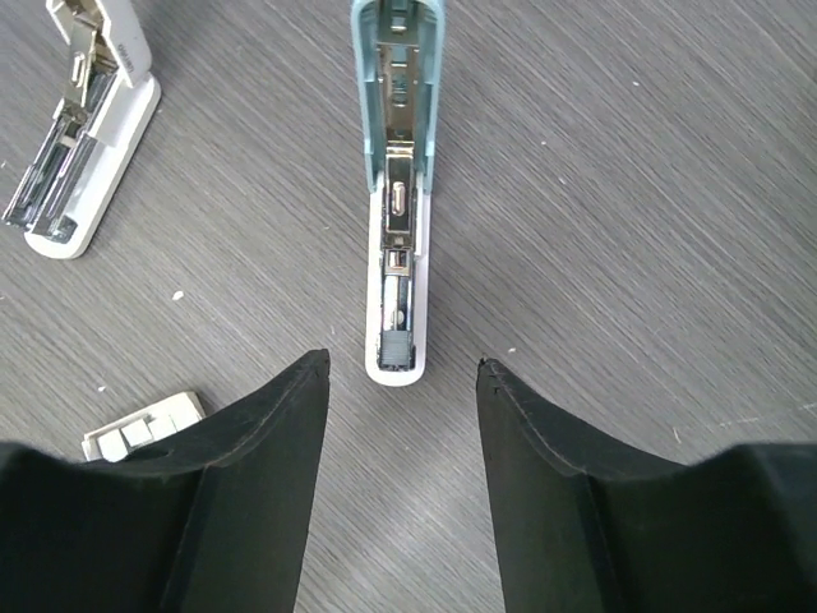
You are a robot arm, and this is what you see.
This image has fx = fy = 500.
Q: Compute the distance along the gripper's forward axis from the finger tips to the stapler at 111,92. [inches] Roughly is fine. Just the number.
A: 6
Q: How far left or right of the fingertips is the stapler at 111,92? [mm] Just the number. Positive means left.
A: +137
